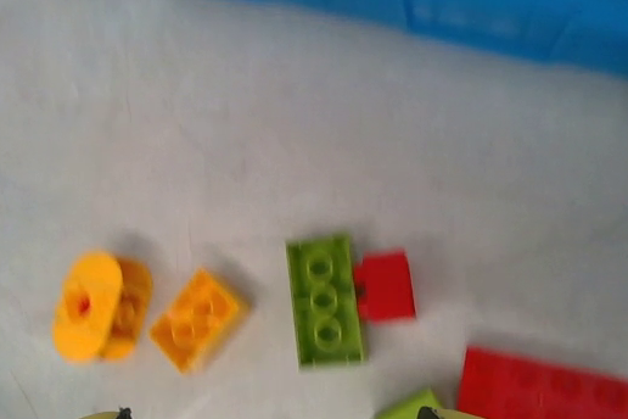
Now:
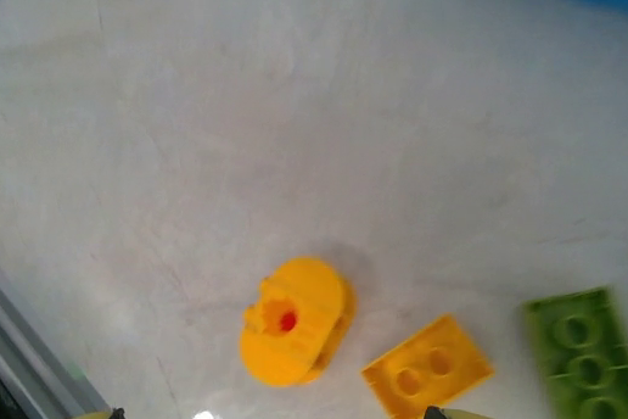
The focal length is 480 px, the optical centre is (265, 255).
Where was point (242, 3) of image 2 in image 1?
[32, 53]
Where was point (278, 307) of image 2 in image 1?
[75, 298]
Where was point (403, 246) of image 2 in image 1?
[179, 226]
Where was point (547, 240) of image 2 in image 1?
[279, 194]
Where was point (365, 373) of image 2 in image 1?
[153, 333]
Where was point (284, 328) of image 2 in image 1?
[81, 313]
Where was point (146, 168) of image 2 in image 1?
out of view
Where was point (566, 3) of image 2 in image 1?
[266, 4]
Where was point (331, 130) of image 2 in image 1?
[114, 145]
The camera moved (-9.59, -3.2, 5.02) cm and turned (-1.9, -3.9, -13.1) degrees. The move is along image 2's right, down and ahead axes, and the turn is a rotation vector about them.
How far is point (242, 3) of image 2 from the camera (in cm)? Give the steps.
In image 1: (32, 53)
Lens distortion: small
Corrected for the turn = (32, 53) rotated by (1.9, 3.9, 13.1) degrees = (120, -4)
Parallax in x = 120 - 242 = -122 px
Pixels from centre = 120 - 265 = -145 px
Depth = (focal length * move right - pixels from centre * move ahead) / parallax = (480 * (-9.59) - (-145) * 5.02) / (-122) = (-4603.2 - (-727.9)) / (-122) = -3875.3 / (-122) = 31.8 cm
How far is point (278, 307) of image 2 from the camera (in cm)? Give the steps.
In image 1: (75, 298)
Lens distortion: small
Corrected for the turn = (75, 298) rotated by (1.9, 3.9, 13.1) degrees = (109, 242)
Parallax in x = 109 - 278 = -169 px
Pixels from centre = 109 - 265 = -156 px
Depth = (focal length * move right - pixels from centre * move ahead) / parallax = (480 * (-9.59) - (-156) * 5.02) / (-169) = (-4603.2 - (-783.12)) / (-169) = -3820.08 / (-169) = 22.6 cm
